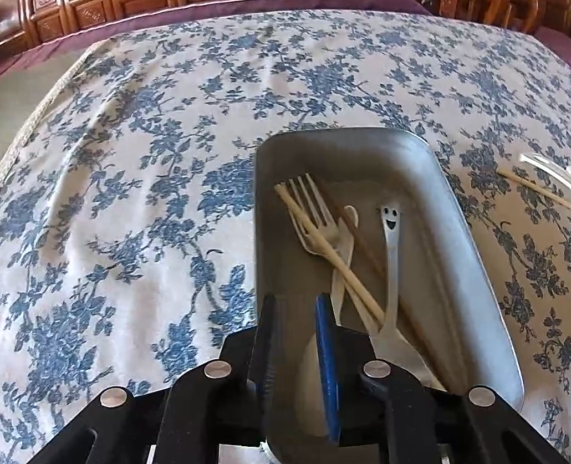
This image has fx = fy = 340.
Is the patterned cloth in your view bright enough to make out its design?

Yes, the scene is well lit and the design shows clearly.

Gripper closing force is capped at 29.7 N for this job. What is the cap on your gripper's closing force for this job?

29.7 N

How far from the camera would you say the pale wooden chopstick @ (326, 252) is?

20.5 cm.

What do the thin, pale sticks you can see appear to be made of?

They appear to be made of wood.

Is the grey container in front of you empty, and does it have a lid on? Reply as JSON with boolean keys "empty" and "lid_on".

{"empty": false, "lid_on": false}

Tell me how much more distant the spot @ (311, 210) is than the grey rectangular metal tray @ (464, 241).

5.4 cm.

